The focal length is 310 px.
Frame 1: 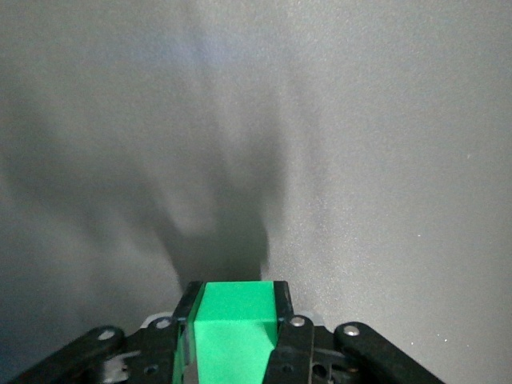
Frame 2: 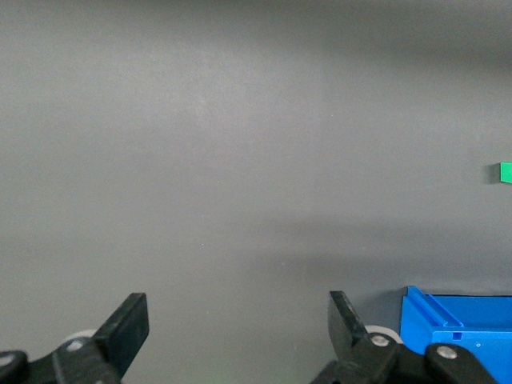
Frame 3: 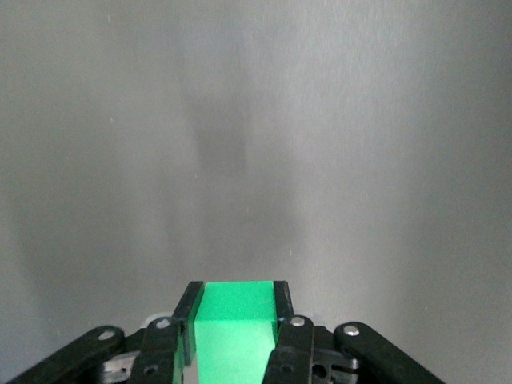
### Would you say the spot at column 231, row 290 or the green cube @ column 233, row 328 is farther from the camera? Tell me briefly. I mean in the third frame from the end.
The spot at column 231, row 290.

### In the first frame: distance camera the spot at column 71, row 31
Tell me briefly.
Roughly 135 millimetres from the viewpoint.

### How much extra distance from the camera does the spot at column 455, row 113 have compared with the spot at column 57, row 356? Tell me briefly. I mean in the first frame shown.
Around 57 millimetres, I think.

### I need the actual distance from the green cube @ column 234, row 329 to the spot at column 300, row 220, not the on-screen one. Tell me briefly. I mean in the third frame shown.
Straight line: 155 millimetres.

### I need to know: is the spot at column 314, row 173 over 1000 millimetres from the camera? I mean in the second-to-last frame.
Nope

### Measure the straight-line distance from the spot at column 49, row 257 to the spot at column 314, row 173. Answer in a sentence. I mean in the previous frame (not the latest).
It's about 554 millimetres.

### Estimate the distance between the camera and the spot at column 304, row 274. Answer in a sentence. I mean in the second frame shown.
That's 609 millimetres.

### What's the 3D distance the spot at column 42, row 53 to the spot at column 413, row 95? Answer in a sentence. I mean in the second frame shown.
My estimate is 661 millimetres.

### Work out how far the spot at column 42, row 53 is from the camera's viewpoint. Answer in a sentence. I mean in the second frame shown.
It's about 548 millimetres away.

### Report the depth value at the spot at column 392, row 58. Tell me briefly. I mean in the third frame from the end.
Close to 146 millimetres.

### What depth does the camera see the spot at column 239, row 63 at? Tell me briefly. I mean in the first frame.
Somewhere near 143 millimetres.

